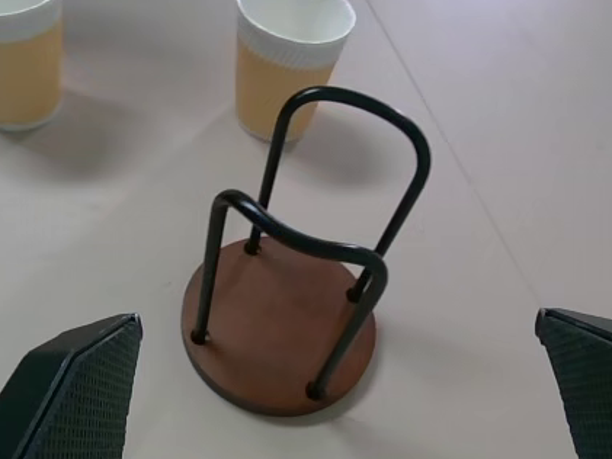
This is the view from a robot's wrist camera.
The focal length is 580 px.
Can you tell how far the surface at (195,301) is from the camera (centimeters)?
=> 29.5 centimeters
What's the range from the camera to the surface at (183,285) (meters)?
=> 0.302 meters
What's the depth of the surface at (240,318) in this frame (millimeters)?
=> 295 millimeters
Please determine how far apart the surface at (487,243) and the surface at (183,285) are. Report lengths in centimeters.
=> 19.6 centimeters
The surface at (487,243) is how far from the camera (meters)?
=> 0.375 meters
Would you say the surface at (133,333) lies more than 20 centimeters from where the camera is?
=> No
